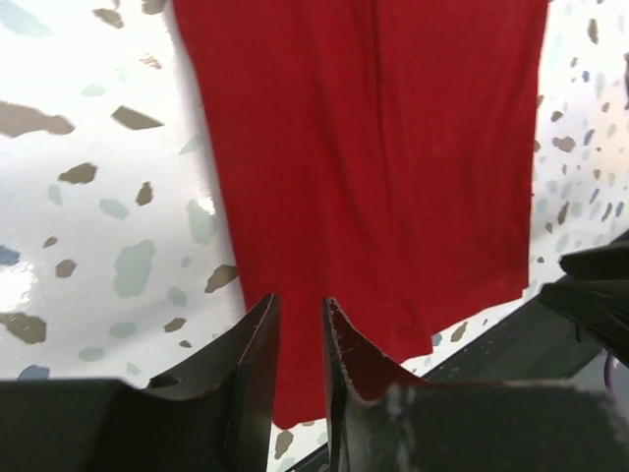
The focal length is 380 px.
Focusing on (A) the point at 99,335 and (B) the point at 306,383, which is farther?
(B) the point at 306,383

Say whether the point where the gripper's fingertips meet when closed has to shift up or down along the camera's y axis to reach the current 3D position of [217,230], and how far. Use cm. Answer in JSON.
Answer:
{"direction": "up", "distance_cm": 2.9}

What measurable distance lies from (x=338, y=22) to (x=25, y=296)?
182 mm

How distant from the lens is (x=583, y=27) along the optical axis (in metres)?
0.28

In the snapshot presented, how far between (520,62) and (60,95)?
0.26 metres

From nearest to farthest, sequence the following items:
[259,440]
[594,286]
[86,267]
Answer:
1. [259,440]
2. [86,267]
3. [594,286]

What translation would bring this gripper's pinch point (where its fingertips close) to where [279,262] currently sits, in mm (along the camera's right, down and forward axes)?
(-13, -13, 51)

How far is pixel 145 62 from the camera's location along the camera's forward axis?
15.3 cm

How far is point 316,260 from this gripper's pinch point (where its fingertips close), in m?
0.06

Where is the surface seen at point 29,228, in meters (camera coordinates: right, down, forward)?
(-0.114, -0.004, 0.148)

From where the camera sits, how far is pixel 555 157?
299 mm

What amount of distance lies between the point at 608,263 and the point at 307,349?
0.19m

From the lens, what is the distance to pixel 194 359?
0.08 metres

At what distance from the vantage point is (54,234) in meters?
0.15

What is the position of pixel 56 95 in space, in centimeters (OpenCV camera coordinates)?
(-9.9, -5.4, 14.2)

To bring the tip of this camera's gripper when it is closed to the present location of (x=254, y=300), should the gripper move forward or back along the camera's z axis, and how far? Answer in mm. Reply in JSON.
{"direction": "forward", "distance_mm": 51}

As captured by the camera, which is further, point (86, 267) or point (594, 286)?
point (594, 286)

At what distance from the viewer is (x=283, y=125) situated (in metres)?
0.18

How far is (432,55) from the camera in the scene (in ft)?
0.70

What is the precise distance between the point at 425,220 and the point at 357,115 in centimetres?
8.3

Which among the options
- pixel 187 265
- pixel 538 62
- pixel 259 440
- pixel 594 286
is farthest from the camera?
pixel 538 62

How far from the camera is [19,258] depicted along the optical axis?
0.15 m

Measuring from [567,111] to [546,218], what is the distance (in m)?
0.08

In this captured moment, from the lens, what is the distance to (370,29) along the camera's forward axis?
189mm

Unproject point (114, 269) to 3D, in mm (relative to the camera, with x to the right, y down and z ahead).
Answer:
(-90, 13, 166)

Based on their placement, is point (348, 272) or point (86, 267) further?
point (348, 272)

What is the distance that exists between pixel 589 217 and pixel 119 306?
0.38m
